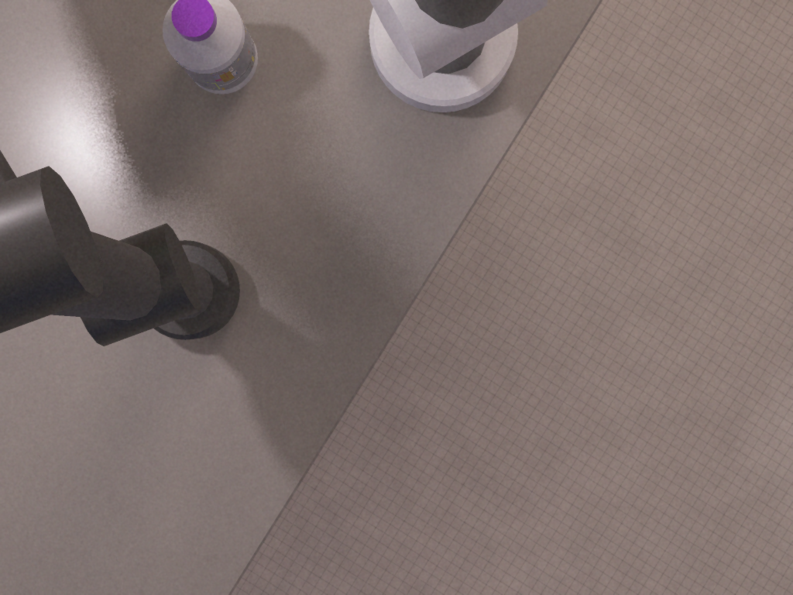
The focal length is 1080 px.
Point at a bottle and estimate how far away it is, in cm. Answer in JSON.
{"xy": [211, 44], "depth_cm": 78.1}
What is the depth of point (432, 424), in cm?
158.2
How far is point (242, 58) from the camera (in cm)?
82.5
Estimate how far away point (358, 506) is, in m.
1.580
